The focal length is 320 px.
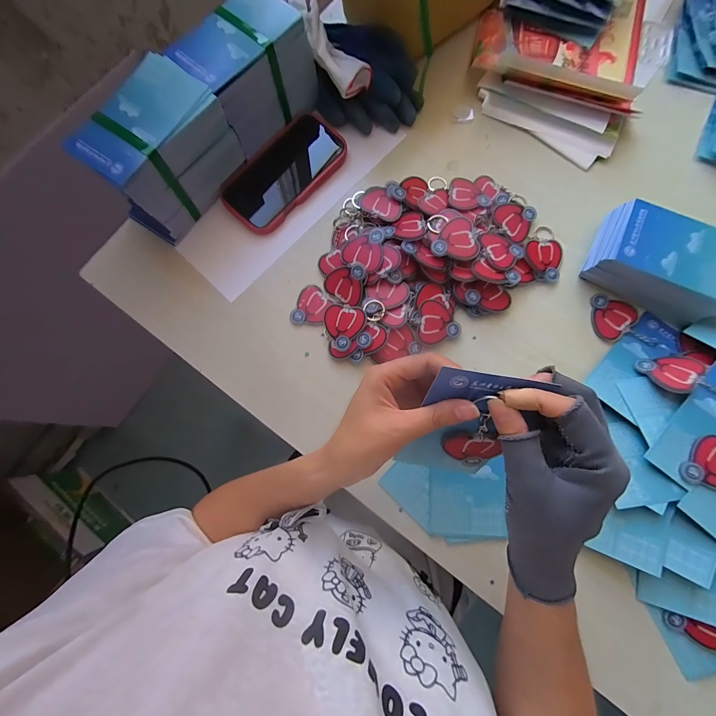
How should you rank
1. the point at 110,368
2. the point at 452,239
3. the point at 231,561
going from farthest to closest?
the point at 110,368, the point at 452,239, the point at 231,561

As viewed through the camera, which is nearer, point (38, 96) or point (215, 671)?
point (215, 671)

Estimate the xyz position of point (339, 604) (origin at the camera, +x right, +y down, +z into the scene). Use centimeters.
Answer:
(-1.3, 17.8, 23.3)

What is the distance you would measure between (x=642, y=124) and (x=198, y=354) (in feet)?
2.168

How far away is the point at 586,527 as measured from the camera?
20.6 cm

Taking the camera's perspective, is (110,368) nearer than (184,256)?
No

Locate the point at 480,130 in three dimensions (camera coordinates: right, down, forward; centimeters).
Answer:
(16.8, -31.2, 44.3)

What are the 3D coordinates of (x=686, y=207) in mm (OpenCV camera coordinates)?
(425, -196, 418)

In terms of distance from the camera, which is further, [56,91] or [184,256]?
[56,91]

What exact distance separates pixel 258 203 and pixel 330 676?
1.793 ft

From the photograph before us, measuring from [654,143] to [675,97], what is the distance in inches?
3.77

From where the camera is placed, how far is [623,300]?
0.379 meters

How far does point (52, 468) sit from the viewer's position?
1067mm

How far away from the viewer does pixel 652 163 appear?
42.5 cm

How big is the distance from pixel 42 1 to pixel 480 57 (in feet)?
2.518

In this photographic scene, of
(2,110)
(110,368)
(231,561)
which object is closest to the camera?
(231,561)

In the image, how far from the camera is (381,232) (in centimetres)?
37.7

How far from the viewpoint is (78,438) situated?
1.092 meters

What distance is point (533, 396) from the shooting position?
19.8cm

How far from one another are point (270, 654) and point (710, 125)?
2.488 ft

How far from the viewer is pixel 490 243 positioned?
38.1cm

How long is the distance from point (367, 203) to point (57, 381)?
1125 mm

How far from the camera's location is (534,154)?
0.435 m
